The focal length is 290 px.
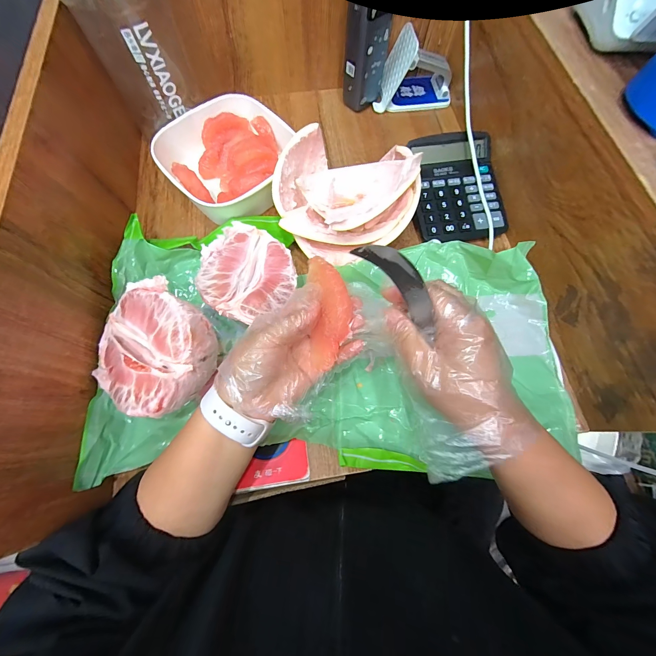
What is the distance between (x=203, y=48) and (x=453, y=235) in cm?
44.4

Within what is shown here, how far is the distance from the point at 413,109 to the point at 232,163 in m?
0.32

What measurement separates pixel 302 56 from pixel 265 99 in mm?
86

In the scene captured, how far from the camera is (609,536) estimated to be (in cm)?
19.7

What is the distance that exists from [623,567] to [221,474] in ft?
0.95

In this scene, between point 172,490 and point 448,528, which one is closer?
point 172,490

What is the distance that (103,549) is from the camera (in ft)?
0.67

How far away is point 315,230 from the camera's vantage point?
33.3 centimetres

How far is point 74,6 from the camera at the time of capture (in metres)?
0.30

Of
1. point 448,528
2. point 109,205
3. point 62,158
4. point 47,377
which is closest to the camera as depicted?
point 47,377

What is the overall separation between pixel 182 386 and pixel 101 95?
388 millimetres

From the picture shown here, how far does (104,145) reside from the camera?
0.36 meters

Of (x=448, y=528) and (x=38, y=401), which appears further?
(x=448, y=528)

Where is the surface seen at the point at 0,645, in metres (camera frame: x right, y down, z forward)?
(-0.218, 0.211, 0.191)

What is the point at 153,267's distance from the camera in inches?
13.45

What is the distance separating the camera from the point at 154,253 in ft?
1.10

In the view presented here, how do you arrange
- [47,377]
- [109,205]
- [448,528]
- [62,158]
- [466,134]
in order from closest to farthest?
[47,377] → [62,158] → [109,205] → [466,134] → [448,528]

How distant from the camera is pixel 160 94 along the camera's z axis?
1.214ft

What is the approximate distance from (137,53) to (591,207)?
51.3cm

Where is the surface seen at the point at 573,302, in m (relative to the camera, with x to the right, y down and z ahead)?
(0.262, -0.027, 0.308)

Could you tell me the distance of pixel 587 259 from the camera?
0.939 ft

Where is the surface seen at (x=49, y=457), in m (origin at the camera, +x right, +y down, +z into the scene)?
(-0.218, 0.101, 0.226)

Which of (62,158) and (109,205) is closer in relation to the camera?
(62,158)
